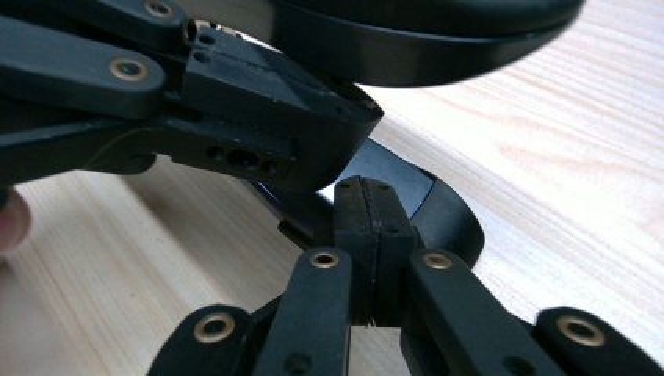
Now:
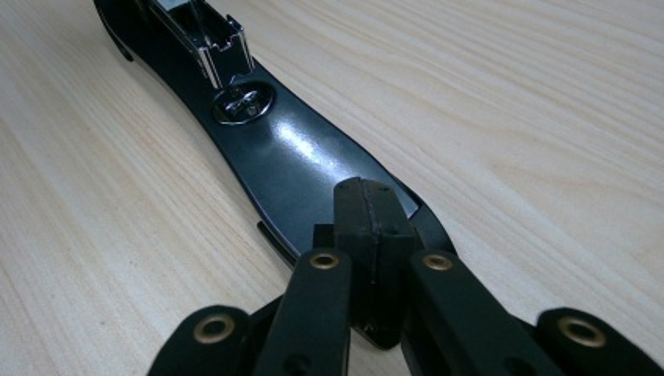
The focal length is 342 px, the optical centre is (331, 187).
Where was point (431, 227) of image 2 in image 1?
[448, 198]
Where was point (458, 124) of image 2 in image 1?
[465, 113]
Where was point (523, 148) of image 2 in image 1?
[528, 132]
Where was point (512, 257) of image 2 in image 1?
[524, 228]
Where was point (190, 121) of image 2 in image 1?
hidden
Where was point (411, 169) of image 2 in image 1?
[423, 152]
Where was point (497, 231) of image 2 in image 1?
[508, 205]
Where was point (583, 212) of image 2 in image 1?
[588, 187]
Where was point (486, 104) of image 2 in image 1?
[490, 95]
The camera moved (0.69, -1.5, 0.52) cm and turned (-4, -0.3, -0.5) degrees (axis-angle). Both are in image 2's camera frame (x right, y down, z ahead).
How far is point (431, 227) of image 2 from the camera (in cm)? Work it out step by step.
Match in image 1: (448, 198)
Lens distortion: small
Without the rotation = (448, 198) rotated by (4, 0.3, 0.5) degrees = (450, 175)
Shift in y = 175 − 227 = -52 px
Pixels from centre = 175 − 187 = -12 px
Depth = (focal length × move down − pixels from centre × move ahead) / shift = (342 × (-1.5) − (-12) × 0.52) / (-52) = (-513 − (-6.24)) / (-52) = -506.76 / (-52) = 9.7 cm
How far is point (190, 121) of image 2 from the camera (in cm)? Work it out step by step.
Match in image 1: hidden, so can't triangulate
Estimated depth ≈ 16.2 cm
